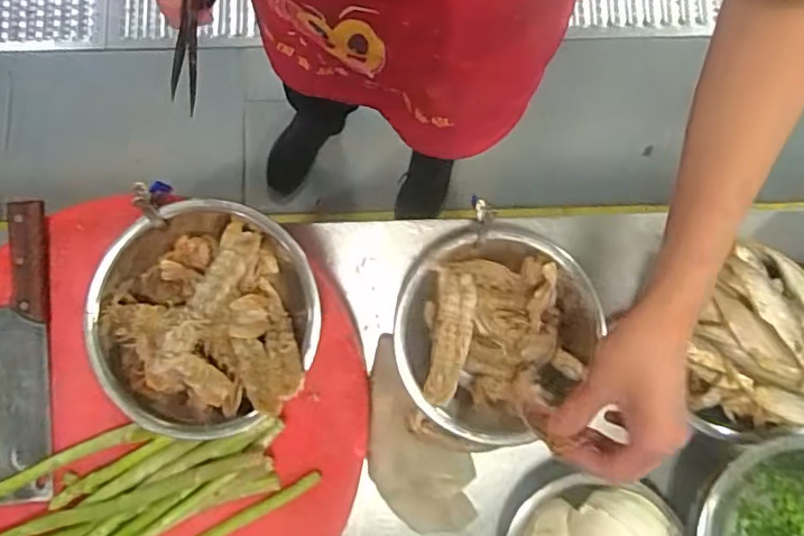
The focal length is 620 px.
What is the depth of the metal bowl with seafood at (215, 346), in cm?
58.7
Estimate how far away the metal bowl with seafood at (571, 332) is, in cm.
66.5
